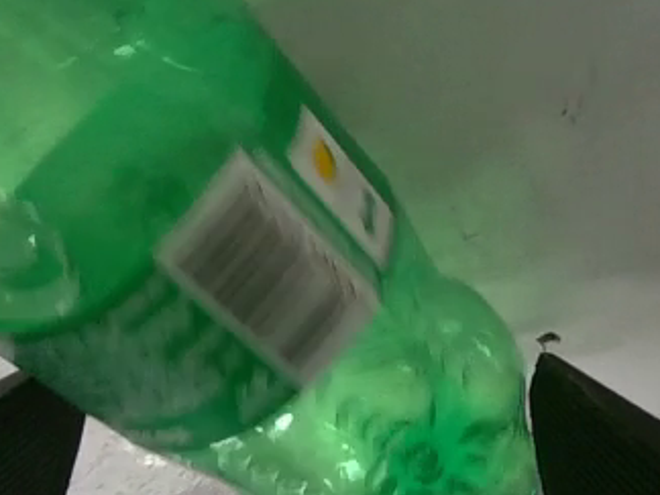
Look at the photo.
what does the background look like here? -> it's a plain, pale greyish-white surface with a few small dark marks on it.
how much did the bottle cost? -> can't tell from the photo.
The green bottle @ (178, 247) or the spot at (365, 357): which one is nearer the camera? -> green bottle @ (178, 247)
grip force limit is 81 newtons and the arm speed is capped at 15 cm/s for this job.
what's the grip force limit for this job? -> the grip force limit is 81 newtons.
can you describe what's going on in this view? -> a green, see-through plastic bottle is seen close up and tilted, with a blurry barcode on its label. dark gripper parts show at the lower left and right edges, and the background is pale and mostly plain.
